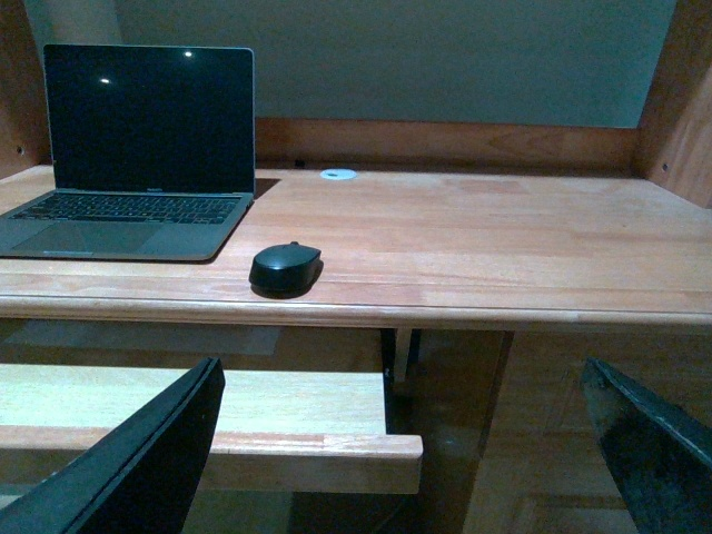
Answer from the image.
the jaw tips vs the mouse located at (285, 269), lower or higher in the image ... lower
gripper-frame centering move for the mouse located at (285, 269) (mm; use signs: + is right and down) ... -73, 129
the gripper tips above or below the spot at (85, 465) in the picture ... above
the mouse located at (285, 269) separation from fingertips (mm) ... 311
